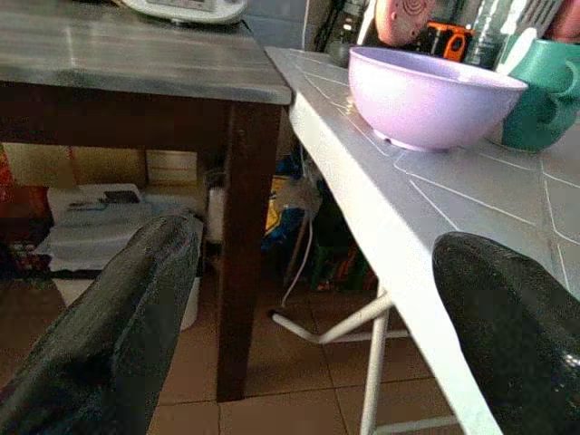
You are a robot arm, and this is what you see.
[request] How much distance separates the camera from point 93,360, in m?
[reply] 0.055 meters.
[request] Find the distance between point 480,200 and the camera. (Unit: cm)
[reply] 24.3 centimeters.
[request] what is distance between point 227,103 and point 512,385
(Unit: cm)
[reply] 40.6 centimeters.
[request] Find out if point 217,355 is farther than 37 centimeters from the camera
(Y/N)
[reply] Y.
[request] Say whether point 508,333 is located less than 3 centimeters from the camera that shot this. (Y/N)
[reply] N.
